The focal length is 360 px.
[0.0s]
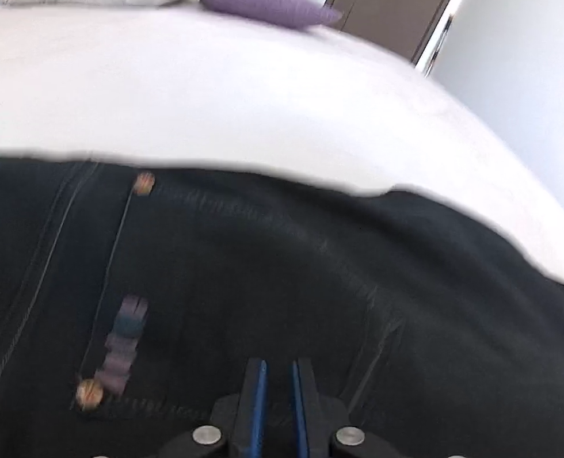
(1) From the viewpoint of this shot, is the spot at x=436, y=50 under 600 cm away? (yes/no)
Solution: yes
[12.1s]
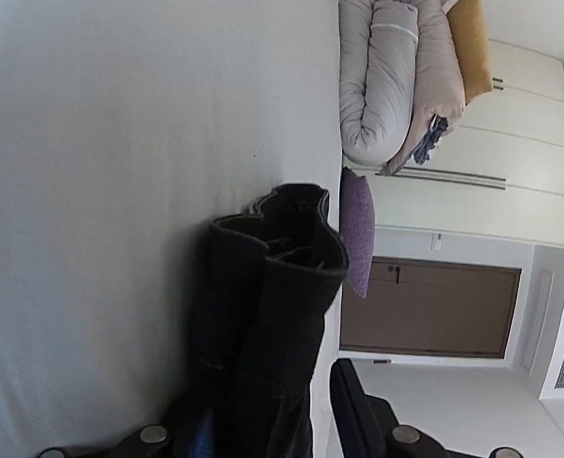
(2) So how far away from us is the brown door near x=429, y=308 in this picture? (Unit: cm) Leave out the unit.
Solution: 328.5
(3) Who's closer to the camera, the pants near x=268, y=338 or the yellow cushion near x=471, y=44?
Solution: pants
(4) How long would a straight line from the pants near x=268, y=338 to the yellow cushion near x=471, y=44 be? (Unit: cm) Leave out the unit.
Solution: 123.4
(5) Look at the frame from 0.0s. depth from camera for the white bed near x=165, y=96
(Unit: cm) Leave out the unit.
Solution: 35.6
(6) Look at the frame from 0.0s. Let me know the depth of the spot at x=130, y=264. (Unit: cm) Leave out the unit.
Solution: 15.0
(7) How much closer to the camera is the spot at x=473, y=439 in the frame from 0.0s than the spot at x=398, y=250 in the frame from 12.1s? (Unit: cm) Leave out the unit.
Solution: 321.2
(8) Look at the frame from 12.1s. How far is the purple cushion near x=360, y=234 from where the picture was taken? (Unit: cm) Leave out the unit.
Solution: 119.5
